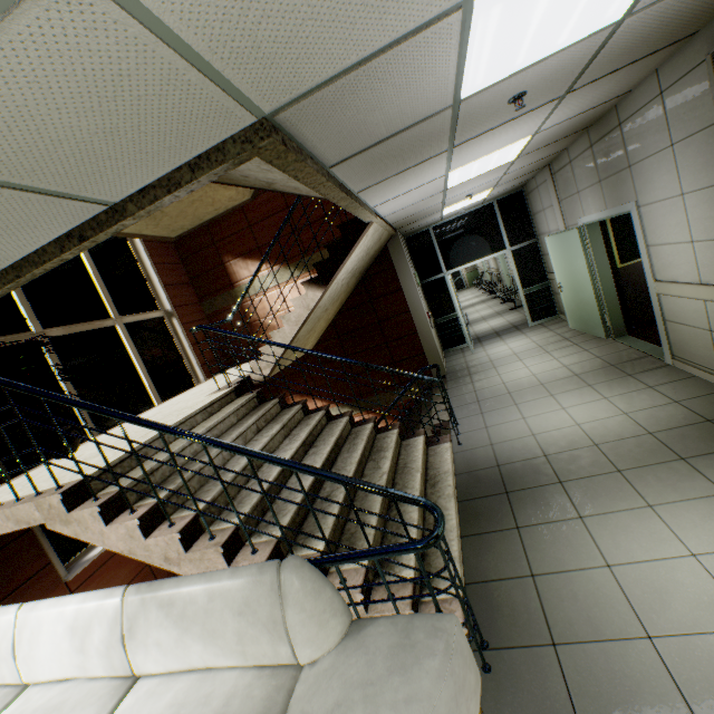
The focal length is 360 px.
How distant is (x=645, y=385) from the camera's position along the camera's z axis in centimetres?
449

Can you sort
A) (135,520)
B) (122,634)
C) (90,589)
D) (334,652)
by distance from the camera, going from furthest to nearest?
(90,589) → (135,520) → (122,634) → (334,652)

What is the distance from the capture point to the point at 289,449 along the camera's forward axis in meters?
3.89

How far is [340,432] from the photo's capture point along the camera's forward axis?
4.36 metres

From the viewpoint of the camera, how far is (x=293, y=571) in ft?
6.50

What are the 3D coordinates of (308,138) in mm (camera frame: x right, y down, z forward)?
(-286, -1288, 2107)

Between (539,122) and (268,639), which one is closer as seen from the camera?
(268,639)

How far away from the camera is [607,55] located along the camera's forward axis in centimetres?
258

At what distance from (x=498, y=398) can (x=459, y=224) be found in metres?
5.14

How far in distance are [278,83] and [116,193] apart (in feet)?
3.47

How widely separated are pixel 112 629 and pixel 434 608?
210 cm

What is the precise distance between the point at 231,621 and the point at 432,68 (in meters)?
3.20

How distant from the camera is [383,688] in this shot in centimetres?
163

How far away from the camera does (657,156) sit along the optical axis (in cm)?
374

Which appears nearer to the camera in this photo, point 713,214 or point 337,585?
point 337,585

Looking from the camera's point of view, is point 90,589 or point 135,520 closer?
point 135,520

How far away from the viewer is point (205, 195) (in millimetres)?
6715

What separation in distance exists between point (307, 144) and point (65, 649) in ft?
12.0

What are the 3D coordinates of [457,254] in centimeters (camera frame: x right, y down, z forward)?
(258, -261, 913)

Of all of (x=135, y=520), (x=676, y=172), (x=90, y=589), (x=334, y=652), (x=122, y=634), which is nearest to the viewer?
(x=334, y=652)

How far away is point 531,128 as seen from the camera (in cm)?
374

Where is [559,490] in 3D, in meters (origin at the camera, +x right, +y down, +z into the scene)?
(1.88, 1.24, 3.32)

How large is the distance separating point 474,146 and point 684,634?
4030 mm
